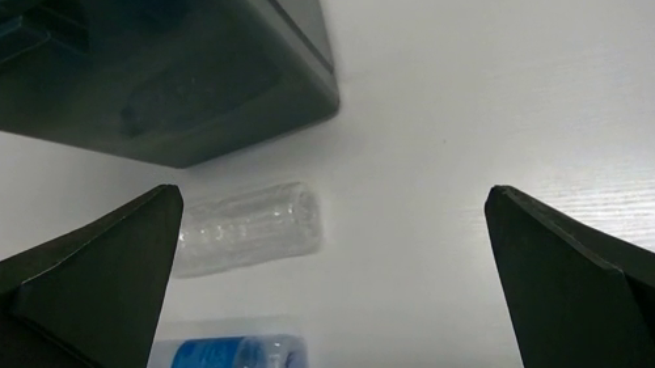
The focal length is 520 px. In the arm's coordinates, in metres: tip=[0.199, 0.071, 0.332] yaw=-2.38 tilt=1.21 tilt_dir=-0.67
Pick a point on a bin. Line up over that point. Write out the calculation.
Bin: at (174, 36)
Going straight down, the gripper lands at: (468, 262)
Gap right in the image ≈ -0.136 m
Gap up in the image ≈ 0.124 m
Image right, in the arm's axes = (cos(yaw), sin(yaw)) = (cos(-2.38), sin(-2.38)) = (-0.724, -0.690)
Image up, in the arm's axes = (-sin(yaw), cos(yaw)) = (0.690, -0.724)
Move = gap right · image right + gap up · image up = -0.136 · (-0.724, -0.690) + 0.124 · (0.690, -0.724) = (0.184, 0.004) m
New position = tip + move = (0.199, 0.071) + (0.184, 0.004) = (0.383, 0.075) m
Length of the move = √(0.184² + 0.004²) = 0.184 m
Lined up before the move (within 0.02 m)? 0.184 ≥ 0.02, so no
